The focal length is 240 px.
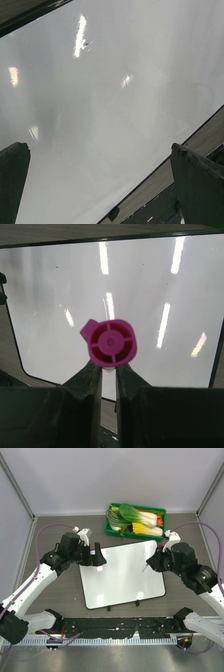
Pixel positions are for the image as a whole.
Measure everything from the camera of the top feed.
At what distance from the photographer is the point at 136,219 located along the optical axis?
16.24 inches

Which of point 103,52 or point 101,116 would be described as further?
point 101,116

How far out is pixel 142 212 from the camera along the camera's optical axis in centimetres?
41.9

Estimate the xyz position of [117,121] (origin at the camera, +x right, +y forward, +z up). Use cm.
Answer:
(0.6, 26.2, -1.0)

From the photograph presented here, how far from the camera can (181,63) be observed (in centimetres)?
29.3

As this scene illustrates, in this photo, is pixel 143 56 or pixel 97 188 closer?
pixel 143 56

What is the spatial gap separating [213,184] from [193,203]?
25 millimetres

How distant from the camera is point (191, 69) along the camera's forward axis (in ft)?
1.03

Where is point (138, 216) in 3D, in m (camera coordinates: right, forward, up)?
(0.045, 0.414, -0.180)

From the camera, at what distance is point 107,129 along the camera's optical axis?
25.6cm

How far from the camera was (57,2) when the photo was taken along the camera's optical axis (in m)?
0.16

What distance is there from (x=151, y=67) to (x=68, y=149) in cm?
12.0

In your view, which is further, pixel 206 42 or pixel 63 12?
pixel 206 42

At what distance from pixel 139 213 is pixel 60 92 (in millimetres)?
306

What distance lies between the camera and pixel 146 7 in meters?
0.21

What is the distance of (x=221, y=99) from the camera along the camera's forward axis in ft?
1.43

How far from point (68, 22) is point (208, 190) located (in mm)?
137

